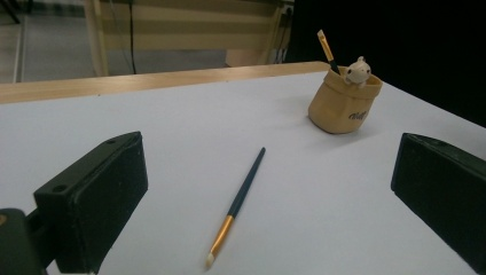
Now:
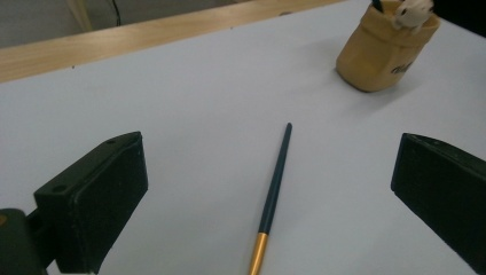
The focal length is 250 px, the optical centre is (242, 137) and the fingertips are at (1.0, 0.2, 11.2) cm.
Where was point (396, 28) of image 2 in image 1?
[347, 83]
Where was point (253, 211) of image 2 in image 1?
[225, 202]
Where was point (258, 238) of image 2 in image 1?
[225, 220]
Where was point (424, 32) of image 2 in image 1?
[370, 88]
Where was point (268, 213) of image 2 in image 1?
[237, 202]
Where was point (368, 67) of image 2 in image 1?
[330, 112]
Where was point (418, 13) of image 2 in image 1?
[360, 73]
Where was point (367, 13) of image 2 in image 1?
[328, 74]
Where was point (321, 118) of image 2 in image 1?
[291, 147]
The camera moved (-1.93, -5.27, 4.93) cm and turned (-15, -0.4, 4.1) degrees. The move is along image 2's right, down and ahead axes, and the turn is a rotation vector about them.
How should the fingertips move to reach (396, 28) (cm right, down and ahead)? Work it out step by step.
Match in image 1: (347, 83)
Lens distortion: small
Corrected for the turn = (347, 83) rotated by (15, 0.4, -4.1) degrees = (353, 0)
Parallax in x = 353 − 396 = -43 px
Pixels from centre = 353 − 242 = 111 px
Depth = (focal length × move right − pixels from centre × move ahead) / parallax = (250 × (-1.93) − 111 × 4.93) / (-43) = (-482.5 − 547.23) / (-43) = -1029.73 / (-43) = 23.9 cm
Right of the camera ≈ 14.8 cm
Down from the camera ≈ -10.7 cm
From the fingertips = (right, down, depth) − fingertips = (14.8, -10.7, 23.9) − (1.0, 0.2, 11.2) = (13.8, -10.9, 12.7) cm
Between the fingers? no
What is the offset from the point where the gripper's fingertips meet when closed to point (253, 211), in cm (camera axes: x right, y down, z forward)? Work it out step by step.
Match in image 1: (225, 202)
Lens distortion: small
Corrected for the turn = (225, 202) rotated by (15, 0.4, -4.1) degrees = (230, 136)
Parallax in y = 136 − 211 = -75 px
Pixels from centre = 136 − 137 = -1 px
Depth = (focal length × move down − pixels from centre × move ahead) / parallax = (250 × (-5.27) − (-1) × 4.93) / (-75) = (-1317.5 − (-4.93)) / (-75) = -1312.57 / (-75) = 17.5 cm
Right of the camera = (x − centre x) × depth / focal length = (253 − 242) × 17.5 / 250 = 0.8 cm
Down from the camera = (y − centre y) × depth / focal length = (211 − 137) × 17.5 / 250 = 5.2 cm
From the fingertips = (right, down, depth) − fingertips = (0.8, 5.2, 17.5) − (1.0, 0.2, 11.2) = (-0.2, 5.0, 6.3) cm
Between the fingers? no
